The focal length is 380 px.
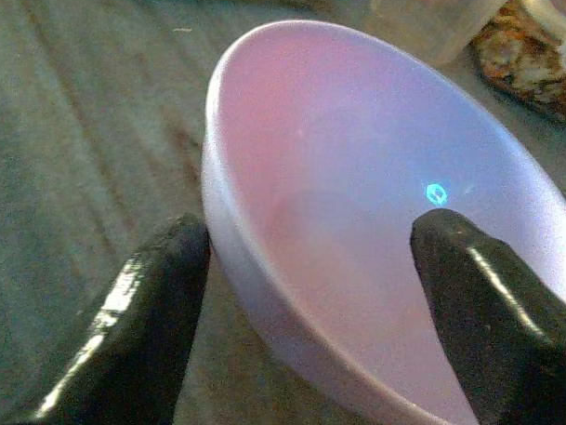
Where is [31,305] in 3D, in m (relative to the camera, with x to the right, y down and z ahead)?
(-0.072, 0.026, 0.108)

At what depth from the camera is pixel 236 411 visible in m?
0.114

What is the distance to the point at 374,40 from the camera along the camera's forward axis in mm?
143

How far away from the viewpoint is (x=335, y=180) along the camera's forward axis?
16.2 centimetres

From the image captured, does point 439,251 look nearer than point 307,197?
Yes

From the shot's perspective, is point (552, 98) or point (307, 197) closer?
point (307, 197)

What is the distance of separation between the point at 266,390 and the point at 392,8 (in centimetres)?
27.3

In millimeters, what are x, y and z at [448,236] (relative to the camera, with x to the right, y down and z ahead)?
(37, 5, 83)

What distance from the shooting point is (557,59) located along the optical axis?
0.285 m

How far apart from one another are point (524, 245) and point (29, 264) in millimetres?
179

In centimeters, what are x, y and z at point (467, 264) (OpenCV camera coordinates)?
(3.6, 1.0, 7.3)

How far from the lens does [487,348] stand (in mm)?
68

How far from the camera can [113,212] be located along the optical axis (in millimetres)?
130

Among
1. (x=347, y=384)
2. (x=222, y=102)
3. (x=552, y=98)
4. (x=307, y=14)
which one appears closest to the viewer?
(x=347, y=384)

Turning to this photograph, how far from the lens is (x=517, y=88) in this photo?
314 mm

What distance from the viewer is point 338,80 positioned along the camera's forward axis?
14.5cm

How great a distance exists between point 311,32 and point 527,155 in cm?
10.9

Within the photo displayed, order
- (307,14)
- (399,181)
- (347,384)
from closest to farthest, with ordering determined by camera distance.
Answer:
(347,384) < (399,181) < (307,14)

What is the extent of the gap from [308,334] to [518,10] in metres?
0.322

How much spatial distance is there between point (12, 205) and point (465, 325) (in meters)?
0.132

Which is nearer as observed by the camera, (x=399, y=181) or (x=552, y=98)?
(x=399, y=181)

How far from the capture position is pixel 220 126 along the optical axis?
95mm

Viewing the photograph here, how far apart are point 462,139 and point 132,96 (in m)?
0.145
